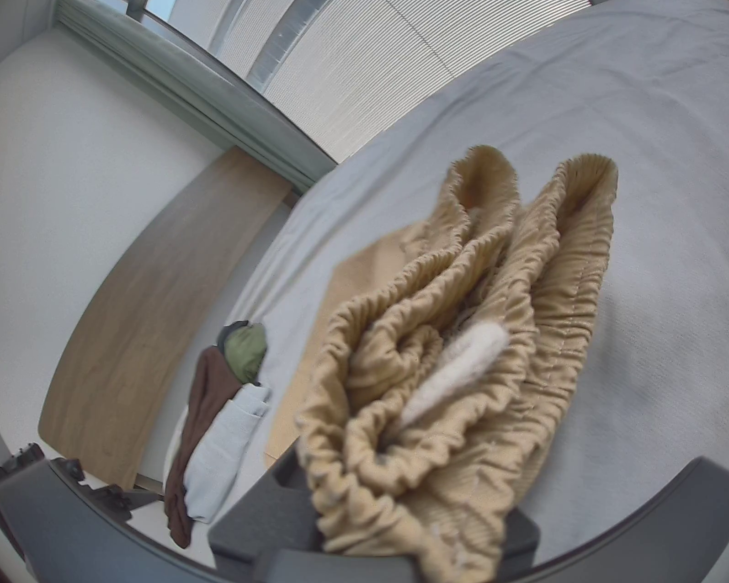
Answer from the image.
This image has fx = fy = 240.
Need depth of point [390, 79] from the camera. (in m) Somewhere near 0.716 m.
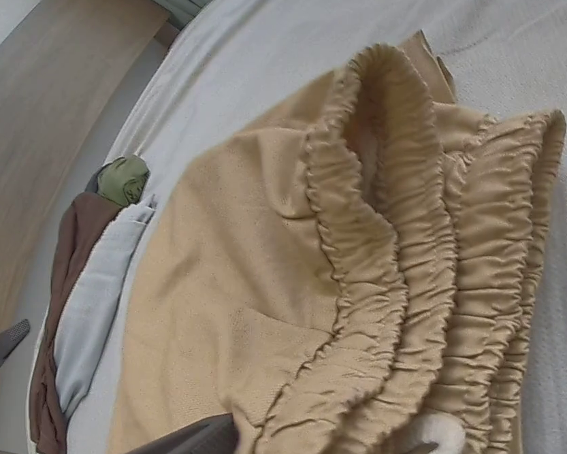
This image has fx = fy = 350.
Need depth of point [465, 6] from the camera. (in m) Somewhere near 0.170 m.
